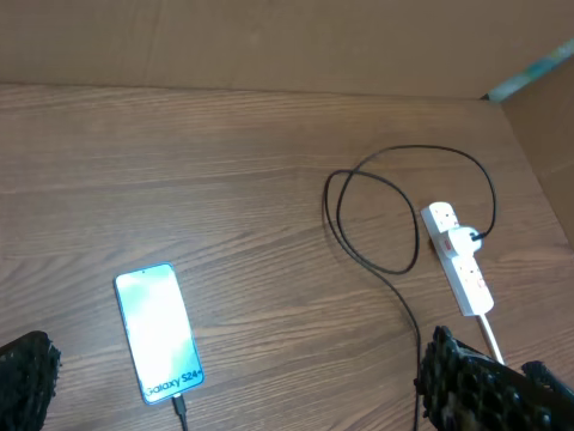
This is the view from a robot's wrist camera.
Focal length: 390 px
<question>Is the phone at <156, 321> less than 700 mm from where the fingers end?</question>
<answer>yes</answer>
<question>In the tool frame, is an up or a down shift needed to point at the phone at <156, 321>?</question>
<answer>down</answer>
